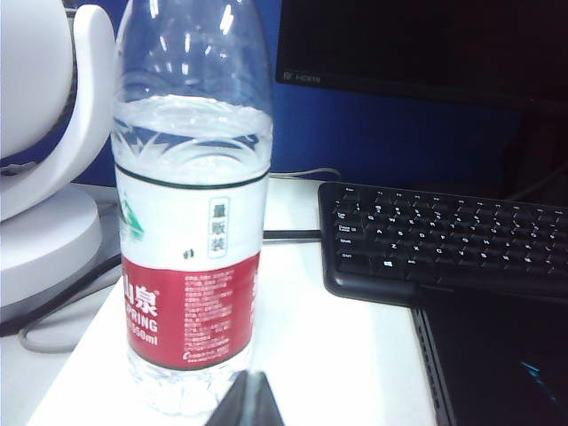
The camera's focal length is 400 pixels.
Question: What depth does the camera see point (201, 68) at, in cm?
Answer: 13.8 centimetres.

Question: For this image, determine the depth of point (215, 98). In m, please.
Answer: 0.140 metres.

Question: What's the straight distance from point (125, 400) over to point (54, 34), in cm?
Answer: 24.7 centimetres.

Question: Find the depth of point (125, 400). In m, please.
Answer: 0.204 metres.

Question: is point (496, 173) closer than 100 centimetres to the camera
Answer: Yep.

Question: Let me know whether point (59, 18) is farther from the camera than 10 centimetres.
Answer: Yep.

